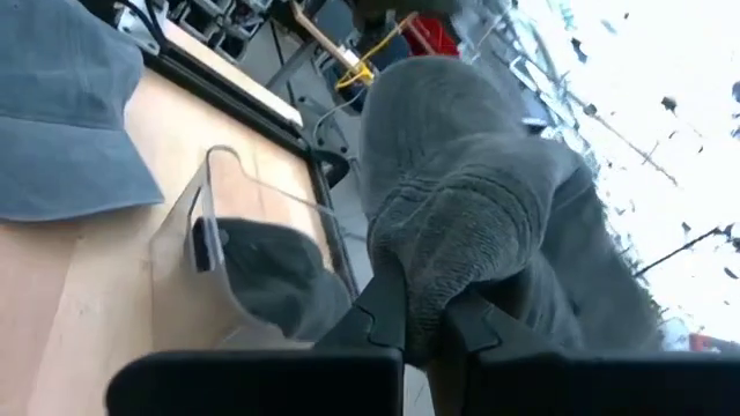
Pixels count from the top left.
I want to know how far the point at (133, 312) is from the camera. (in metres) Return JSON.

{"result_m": 0.284}

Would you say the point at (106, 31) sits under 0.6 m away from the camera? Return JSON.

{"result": true}

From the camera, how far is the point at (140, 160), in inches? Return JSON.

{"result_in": 13.2}

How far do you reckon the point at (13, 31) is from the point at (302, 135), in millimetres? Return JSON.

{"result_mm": 447}

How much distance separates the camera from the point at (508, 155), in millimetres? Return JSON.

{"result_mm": 115}

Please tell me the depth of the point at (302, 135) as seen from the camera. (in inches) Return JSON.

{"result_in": 26.8}

